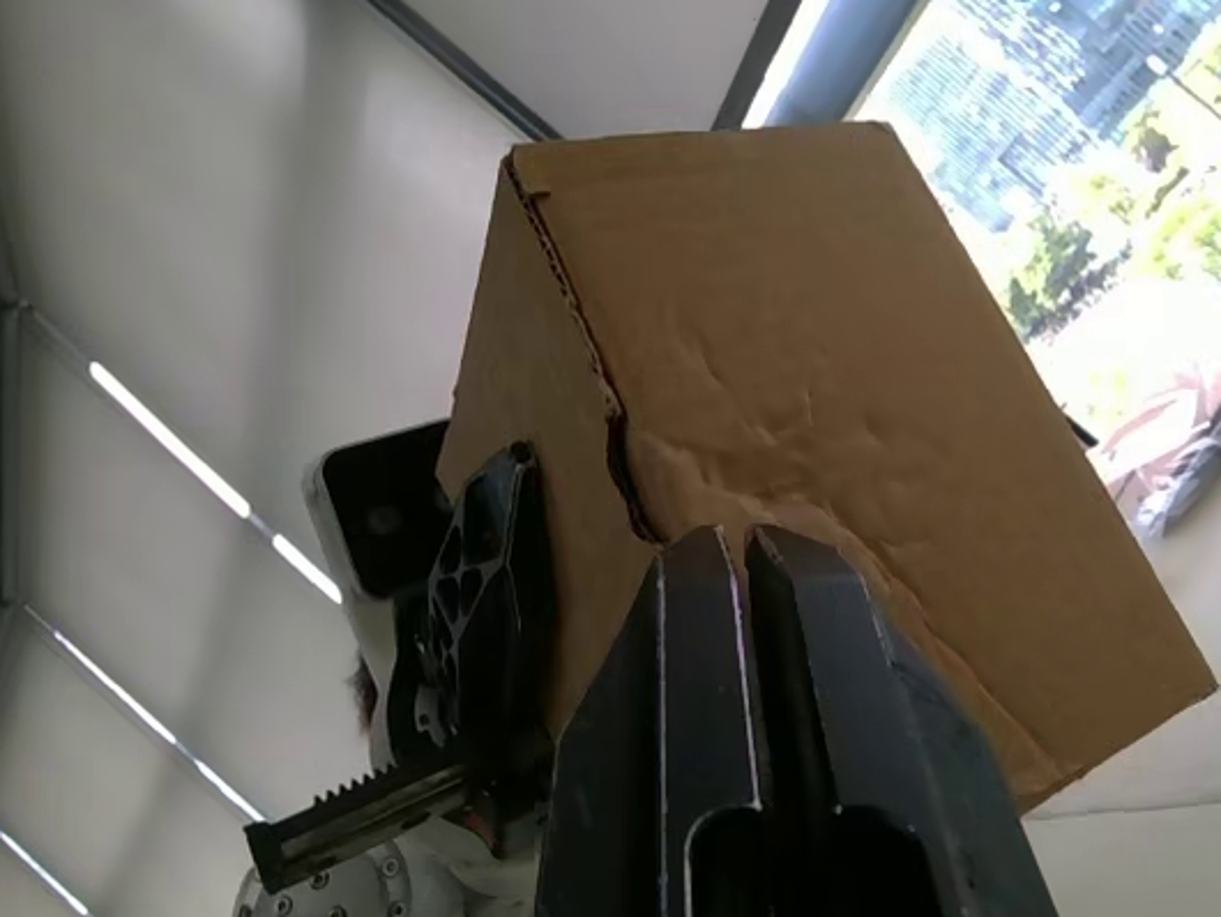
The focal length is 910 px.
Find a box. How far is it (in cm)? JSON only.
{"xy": [736, 328], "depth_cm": 12.6}
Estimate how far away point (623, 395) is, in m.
0.12
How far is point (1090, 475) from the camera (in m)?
0.14
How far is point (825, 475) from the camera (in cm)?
12.2
